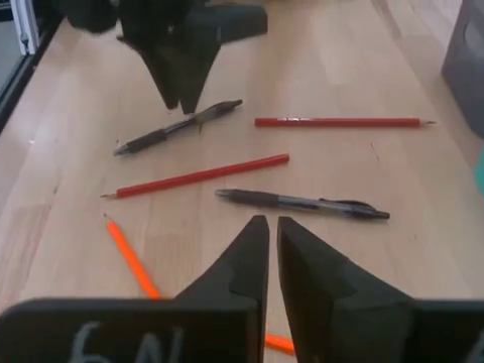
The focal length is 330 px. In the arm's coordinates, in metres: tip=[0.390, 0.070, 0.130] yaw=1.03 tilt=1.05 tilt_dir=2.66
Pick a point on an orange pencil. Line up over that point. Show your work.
Orange pencil: pixel (279, 343)
Where the gripper would land: (283, 341)
Offset right in the image ≈ -0.003 m
Offset up in the image ≈ -0.002 m
Image right, in the arm's axes = (cos(yaw), sin(yaw)) = (cos(1.03), sin(1.03)) = (0.515, 0.857)
Image up, in the arm's axes = (-sin(yaw), cos(yaw)) = (-0.857, 0.515)
Move = offset right × image right + offset up × image up = -0.003 × (0.515, 0.857) + (-0.002) × (-0.857, 0.515) = (0.000, -0.004) m
Goal = tip + move = (0.390, 0.070) + (0.000, -0.004) = (0.390, 0.066) m
Length of the move = √(0.000² + (-0.004)²) = 0.004 m
Lined up to begin with (within 0.02 m)? 0.004 < 0.02, so yes
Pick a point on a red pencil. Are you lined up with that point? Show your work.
Red pencil: pixel (197, 176)
Where the gripper would land: (283, 341)
Offset right in the image ≈ -0.069 m
Offset up in the image ≈ 0.138 m
Image right, in the arm's axes = (cos(yaw), sin(yaw)) = (cos(1.03), sin(1.03)) = (0.515, 0.857)
Image up, in the arm's axes = (-sin(yaw), cos(yaw)) = (-0.857, 0.515)
Move = offset right × image right + offset up × image up = -0.069 × (0.515, 0.857) + 0.138 × (-0.857, 0.515) = (-0.154, 0.012) m
Goal = tip + move = (0.390, 0.070) + (-0.154, 0.012) = (0.236, 0.082) m
Length of the move = √((-0.154)² + 0.012²) = 0.154 m
Lined up (within 0.02 m)? 0.154 ≥ 0.02, so no
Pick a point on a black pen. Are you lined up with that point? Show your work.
Black pen: pixel (353, 208)
Where the gripper would land: (283, 341)
Offset right in the image ≈ 0.063 m
Offset up in the image ≈ 0.096 m
Image right, in the arm's axes = (cos(yaw), sin(yaw)) = (cos(1.03), sin(1.03)) = (0.515, 0.857)
Image up, in the arm's axes = (-sin(yaw), cos(yaw)) = (-0.857, 0.515)
Move = offset right × image right + offset up × image up = 0.063 × (0.515, 0.857) + 0.096 × (-0.857, 0.515) = (-0.050, 0.103) m
Goal = tip + move = (0.390, 0.070) + (-0.050, 0.103) = (0.340, 0.173) m
Length of the move = √((-0.050)² + 0.103²) = 0.114 m
Lined up (within 0.02 m)? 0.114 ≥ 0.02, so no
